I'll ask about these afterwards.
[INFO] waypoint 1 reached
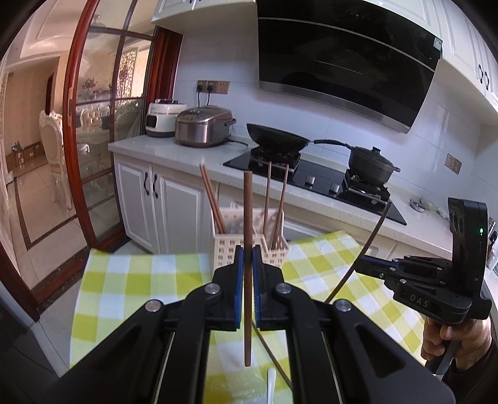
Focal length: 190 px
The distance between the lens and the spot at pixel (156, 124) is 1010 mm.
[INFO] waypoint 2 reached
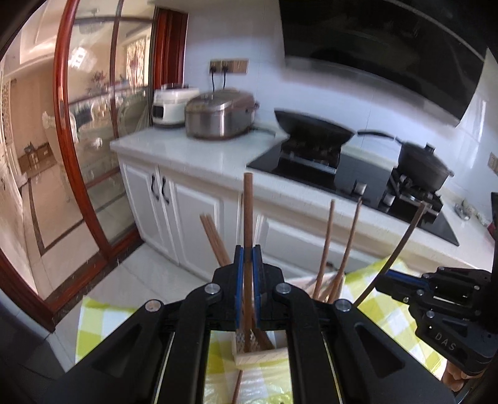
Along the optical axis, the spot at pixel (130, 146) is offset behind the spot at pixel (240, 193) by 159 mm.
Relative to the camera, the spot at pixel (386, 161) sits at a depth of 773 mm.
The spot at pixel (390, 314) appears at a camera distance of 284 mm.
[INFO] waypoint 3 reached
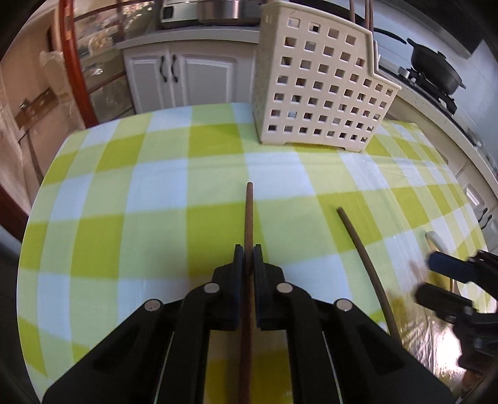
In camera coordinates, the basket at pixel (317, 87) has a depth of 143 mm.
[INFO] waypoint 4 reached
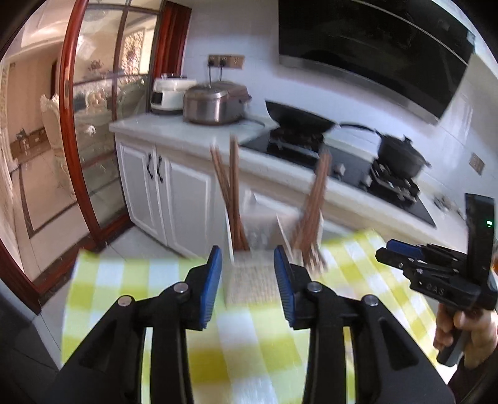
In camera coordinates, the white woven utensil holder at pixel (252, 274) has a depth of 217 mm.
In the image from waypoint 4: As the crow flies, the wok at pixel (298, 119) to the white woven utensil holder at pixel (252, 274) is 587 mm.
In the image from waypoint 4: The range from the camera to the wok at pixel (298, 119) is 623 mm.
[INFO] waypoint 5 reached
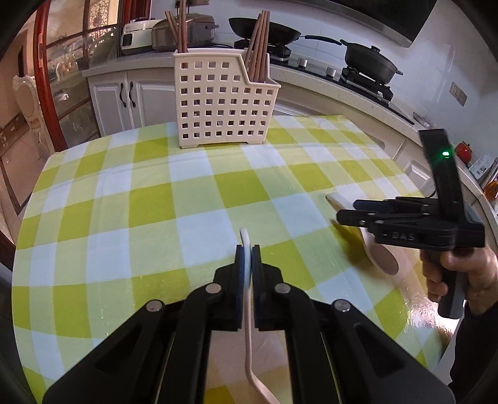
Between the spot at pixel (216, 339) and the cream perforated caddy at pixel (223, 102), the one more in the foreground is the spot at pixel (216, 339).
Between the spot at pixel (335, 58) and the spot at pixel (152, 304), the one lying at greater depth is the spot at pixel (335, 58).
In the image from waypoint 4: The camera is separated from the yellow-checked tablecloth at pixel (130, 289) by 267 mm.
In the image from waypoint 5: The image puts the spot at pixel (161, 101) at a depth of 645 mm.
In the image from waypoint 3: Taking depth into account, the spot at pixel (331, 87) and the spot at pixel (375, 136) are 171 mm apart.
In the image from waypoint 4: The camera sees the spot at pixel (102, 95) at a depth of 746 mm.
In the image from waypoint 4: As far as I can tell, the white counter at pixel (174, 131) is 716 mm from the camera.
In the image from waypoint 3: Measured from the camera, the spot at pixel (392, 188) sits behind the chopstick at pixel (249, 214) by 39 mm.
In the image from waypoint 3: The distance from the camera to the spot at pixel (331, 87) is 142 mm.
